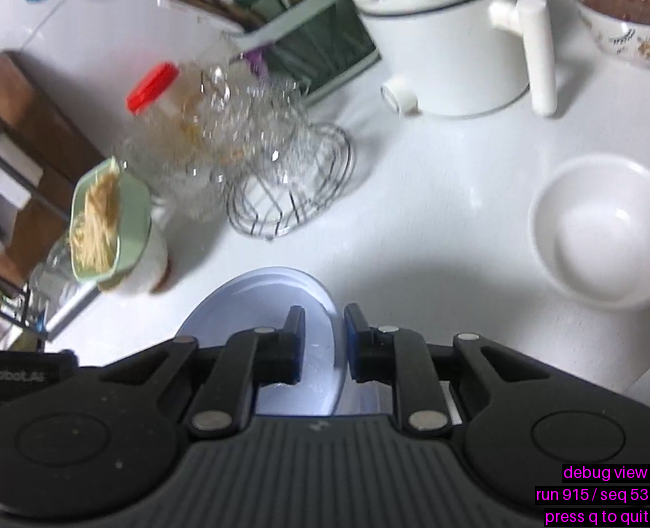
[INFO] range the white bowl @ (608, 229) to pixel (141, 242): 444 mm
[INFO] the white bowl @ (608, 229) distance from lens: 216 mm
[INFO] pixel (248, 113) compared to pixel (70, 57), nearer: pixel (248, 113)
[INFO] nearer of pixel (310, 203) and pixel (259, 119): pixel (259, 119)
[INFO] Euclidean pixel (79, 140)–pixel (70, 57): 131 mm
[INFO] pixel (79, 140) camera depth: 429 mm
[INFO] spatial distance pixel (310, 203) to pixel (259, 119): 111 mm
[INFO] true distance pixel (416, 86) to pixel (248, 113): 166 mm
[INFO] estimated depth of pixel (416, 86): 322 mm
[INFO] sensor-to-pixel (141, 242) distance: 373 mm
